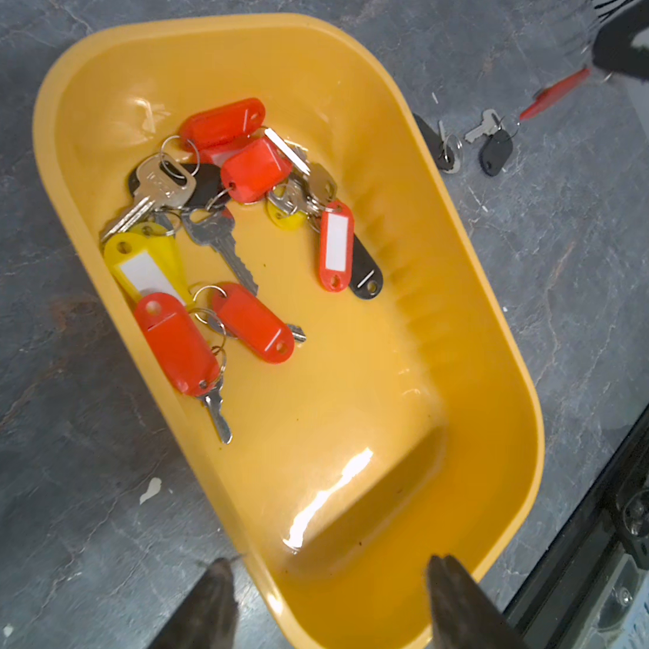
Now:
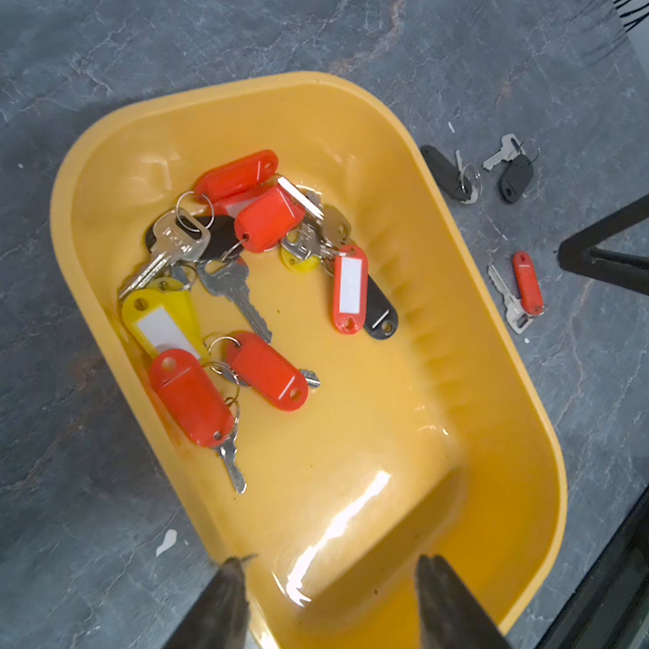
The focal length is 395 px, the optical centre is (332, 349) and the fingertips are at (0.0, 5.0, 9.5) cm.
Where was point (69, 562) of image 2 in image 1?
[48, 507]
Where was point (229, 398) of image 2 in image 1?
[216, 347]
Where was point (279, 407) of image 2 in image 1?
[265, 359]
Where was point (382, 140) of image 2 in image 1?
[370, 95]
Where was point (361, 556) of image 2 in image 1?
[346, 509]
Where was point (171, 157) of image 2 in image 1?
[155, 99]
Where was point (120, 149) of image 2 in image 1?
[104, 76]
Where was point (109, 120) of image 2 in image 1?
[94, 39]
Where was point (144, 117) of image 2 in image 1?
[130, 41]
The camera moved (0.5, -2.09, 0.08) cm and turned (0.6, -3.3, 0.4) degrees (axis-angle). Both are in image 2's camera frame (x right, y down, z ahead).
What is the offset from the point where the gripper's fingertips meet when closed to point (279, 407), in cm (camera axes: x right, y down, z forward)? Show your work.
Match in image 1: (265, 359)
Lens distortion: small, but non-square pixels can throw off triangulation
Estimated depth ≈ 20.5 cm
Right of the camera ≈ -2.8 cm
Down from the camera ≈ 2.8 cm
From the fingertips = (right, down, depth) - fingertips = (-2.8, 2.8, 20.5) - (0.0, 5.0, 9.5) = (-2.8, -2.2, 11.0) cm
Would the fingertips close on that exact spot? no
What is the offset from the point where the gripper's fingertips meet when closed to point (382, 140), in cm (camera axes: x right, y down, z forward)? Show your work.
Match in image 1: (370, 95)
Lens distortion: small
Corrected for the turn = (370, 95) rotated by (-0.6, 3.3, -0.4) degrees = (391, 99)
Parallax in y = 99 - 140 = -41 px
Pixels from centre = 99 - 349 = -250 px
Depth = (focal length × move down - pixels from centre × move ahead) / parallax = (395 × (-2.09) - (-250) × 0.08) / (-41) = (-825.55 - (-20)) / (-41) = -805.55 / (-41) = 19.6 cm
Right of the camera ≈ 2.5 cm
Down from the camera ≈ -9.8 cm
From the fingertips = (right, down, depth) - fingertips = (2.5, -9.8, 19.6) - (0.0, 5.0, 9.5) = (2.5, -14.8, 10.1) cm
Would the fingertips close on that exact spot? no
